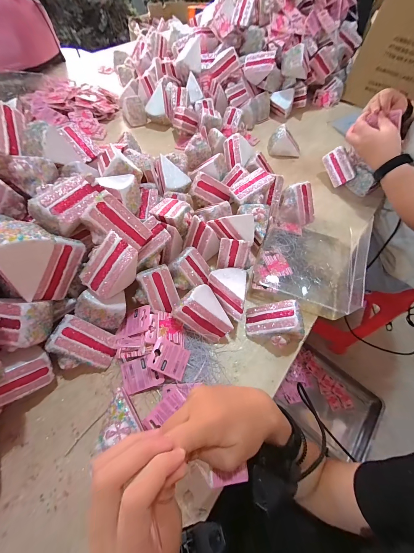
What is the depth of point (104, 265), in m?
0.299
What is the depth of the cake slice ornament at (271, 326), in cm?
35.9
